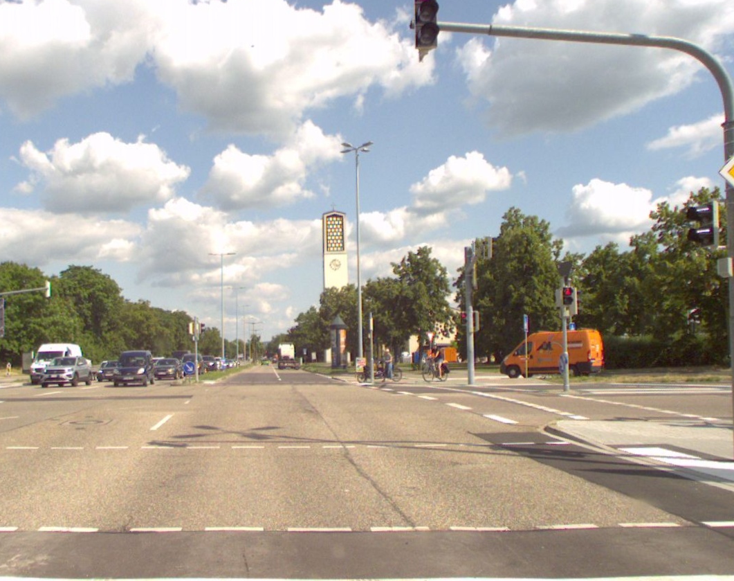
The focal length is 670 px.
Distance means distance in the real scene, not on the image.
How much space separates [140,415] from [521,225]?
1953 inches

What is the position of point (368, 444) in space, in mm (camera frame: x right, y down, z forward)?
(-48, 2371, 10479)

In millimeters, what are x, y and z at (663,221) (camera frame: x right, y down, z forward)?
(16244, -3725, 42543)

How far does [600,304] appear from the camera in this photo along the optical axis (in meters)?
53.8

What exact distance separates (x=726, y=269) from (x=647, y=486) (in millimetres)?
34407

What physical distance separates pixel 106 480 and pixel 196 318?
92.1 ft

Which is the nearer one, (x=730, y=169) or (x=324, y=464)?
(x=324, y=464)

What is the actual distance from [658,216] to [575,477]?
37.6m

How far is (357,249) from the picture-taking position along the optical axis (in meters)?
41.9

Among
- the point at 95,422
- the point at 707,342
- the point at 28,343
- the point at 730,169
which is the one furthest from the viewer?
the point at 28,343

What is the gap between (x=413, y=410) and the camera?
51.6 feet

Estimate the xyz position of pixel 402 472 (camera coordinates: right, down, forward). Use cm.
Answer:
(37, 217, 817)

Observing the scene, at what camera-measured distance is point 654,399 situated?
61.1ft

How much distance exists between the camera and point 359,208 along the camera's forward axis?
139 feet

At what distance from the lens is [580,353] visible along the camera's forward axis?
36.5 m

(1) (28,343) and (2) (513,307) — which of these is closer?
(2) (513,307)

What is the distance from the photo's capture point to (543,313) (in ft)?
182

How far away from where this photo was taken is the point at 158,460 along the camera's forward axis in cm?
855

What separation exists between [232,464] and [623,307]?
47017 mm

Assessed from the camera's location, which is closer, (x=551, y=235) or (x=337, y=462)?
(x=337, y=462)

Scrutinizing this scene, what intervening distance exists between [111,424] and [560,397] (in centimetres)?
1216

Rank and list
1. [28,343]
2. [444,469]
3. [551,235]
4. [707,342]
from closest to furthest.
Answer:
[444,469] → [707,342] → [551,235] → [28,343]

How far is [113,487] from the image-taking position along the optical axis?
686 cm
